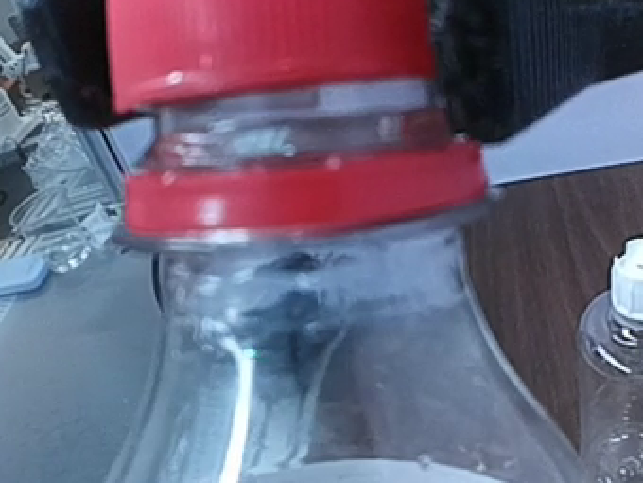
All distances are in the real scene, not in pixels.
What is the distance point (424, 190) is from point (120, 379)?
60.4 cm

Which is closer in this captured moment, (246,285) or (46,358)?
(246,285)

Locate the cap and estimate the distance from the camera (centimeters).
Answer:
(273, 2), 4.7 centimeters

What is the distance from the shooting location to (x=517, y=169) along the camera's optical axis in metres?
0.69

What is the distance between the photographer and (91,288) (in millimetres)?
766

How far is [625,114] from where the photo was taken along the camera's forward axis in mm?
650

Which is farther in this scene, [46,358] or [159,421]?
[46,358]

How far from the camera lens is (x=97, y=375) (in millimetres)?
625

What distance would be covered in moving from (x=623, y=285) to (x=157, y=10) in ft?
0.90

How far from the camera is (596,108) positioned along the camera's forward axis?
648 mm

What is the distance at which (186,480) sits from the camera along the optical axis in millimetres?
59

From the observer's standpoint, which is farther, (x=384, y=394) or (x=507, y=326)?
(x=507, y=326)

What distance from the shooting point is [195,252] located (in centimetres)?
5.8

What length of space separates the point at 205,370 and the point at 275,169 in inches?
0.84

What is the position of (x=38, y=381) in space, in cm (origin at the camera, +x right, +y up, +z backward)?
(-31.1, -15.0, -64.7)

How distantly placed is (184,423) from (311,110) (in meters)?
0.03

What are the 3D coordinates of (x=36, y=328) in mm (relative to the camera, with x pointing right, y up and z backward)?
(-350, -104, -732)

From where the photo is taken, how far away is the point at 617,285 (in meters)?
0.28
